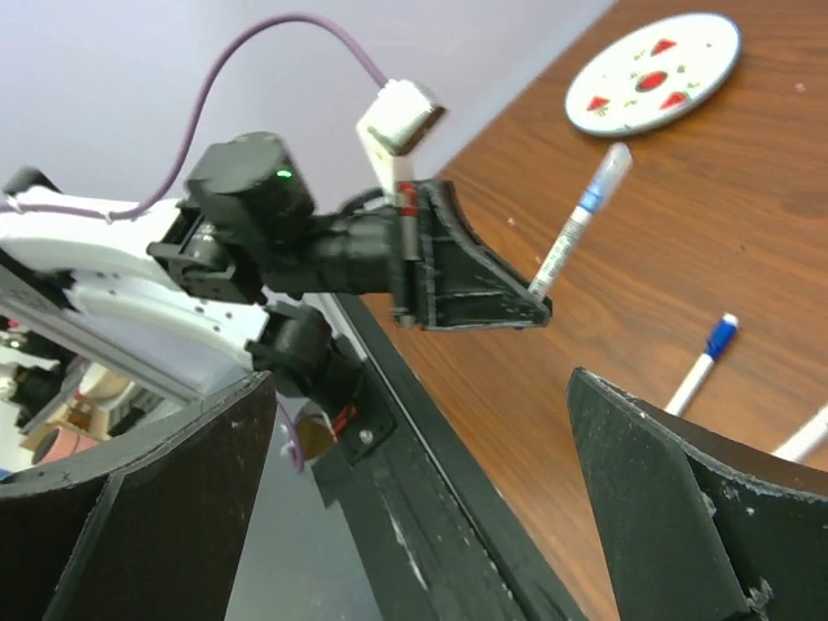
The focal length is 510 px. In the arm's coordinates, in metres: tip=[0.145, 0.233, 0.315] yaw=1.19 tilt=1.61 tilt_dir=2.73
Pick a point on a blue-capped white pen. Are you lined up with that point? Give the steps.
Blue-capped white pen: at (726, 329)
Where the gripper would land if it went straight down: (677, 602)
Error right in the image ~ 0.100 m
Error up in the image ~ 0.179 m
Image right, in the arm's axes = (cos(yaw), sin(yaw)) = (cos(1.19), sin(1.19)) = (0.372, 0.928)
Image up, in the arm's axes = (-sin(yaw), cos(yaw)) = (-0.928, 0.372)
Move = error right * image right + error up * image up = 0.100 * (0.372, 0.928) + 0.179 * (-0.928, 0.372) = (-0.129, 0.159) m
Target = tip + move = (0.145, 0.233) + (-0.129, 0.159) = (0.016, 0.392) m
Distance to move = sqrt((-0.129)**2 + 0.159**2) = 0.205 m
Lined up (within 0.02 m)? 0.205 >= 0.02, so no
